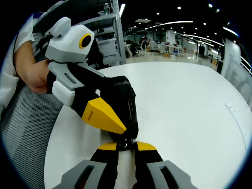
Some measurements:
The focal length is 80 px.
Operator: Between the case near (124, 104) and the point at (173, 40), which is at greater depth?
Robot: the point at (173, 40)
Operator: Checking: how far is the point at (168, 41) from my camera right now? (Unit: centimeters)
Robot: 388.3 centimeters
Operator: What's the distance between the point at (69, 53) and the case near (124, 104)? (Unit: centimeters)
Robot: 10.3 centimeters
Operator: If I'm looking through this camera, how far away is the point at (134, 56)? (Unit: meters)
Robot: 3.862 meters
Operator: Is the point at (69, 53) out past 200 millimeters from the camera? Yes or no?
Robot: no
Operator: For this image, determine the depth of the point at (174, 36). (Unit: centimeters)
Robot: 357.5 centimeters
